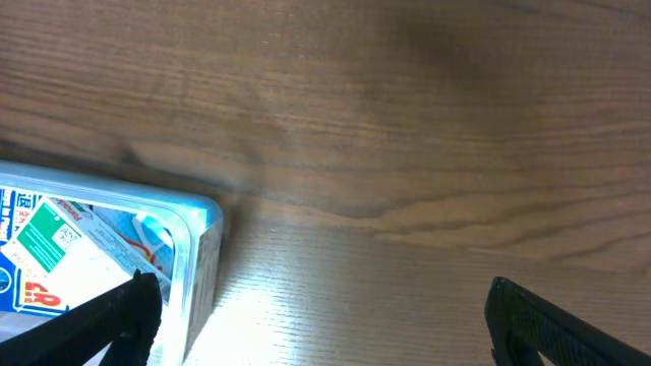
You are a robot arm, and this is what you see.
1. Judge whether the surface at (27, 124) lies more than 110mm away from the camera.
yes
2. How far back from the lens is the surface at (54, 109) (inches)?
10.4in
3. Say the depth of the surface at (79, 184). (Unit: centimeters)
20.5cm
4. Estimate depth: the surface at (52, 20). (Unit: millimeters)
258mm
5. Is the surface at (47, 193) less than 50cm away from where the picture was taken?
yes
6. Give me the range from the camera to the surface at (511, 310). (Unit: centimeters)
8.4cm
